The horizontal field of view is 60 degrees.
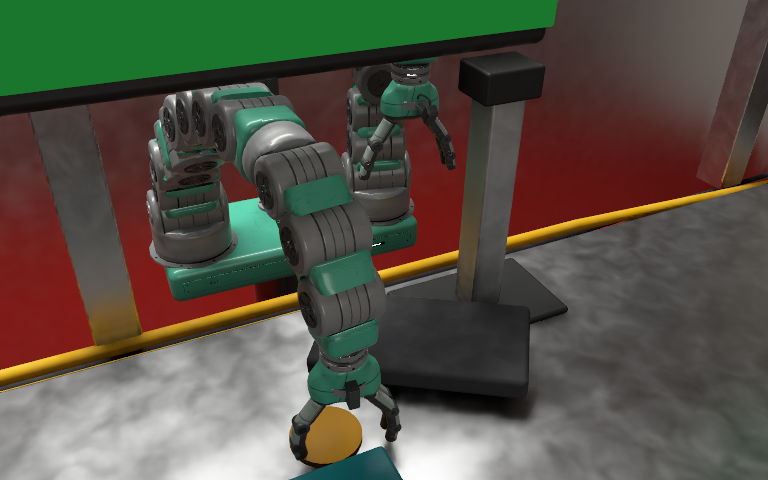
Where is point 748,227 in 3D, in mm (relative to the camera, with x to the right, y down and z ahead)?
(798, -27, 1457)

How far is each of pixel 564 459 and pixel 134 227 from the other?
1.724m

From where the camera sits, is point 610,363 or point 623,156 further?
point 623,156

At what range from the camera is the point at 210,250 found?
1375 millimetres

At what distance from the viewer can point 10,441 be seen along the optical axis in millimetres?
938

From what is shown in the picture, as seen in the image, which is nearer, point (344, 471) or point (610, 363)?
point (344, 471)

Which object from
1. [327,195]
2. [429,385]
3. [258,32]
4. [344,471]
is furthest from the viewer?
[429,385]

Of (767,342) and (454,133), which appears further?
(454,133)

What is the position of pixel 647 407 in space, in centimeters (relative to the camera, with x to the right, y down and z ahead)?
(39.9, 25.4, 100.8)

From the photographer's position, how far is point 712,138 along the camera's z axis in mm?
1690

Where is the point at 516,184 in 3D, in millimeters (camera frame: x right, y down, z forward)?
(574, -240, 2882)

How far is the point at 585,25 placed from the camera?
2.615m

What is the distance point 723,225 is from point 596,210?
69.27 inches

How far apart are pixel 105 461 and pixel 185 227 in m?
0.556

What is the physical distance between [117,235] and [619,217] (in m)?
1.093

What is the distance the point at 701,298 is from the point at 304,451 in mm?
801

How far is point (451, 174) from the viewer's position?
2697mm

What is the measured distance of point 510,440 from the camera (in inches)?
37.44

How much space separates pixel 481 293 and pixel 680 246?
511 millimetres

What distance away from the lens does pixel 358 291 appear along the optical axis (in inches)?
29.47

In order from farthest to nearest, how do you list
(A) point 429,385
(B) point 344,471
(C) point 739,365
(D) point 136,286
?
1. (D) point 136,286
2. (C) point 739,365
3. (A) point 429,385
4. (B) point 344,471

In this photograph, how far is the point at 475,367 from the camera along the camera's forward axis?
0.995 metres

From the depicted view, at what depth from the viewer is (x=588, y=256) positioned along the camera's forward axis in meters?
1.353
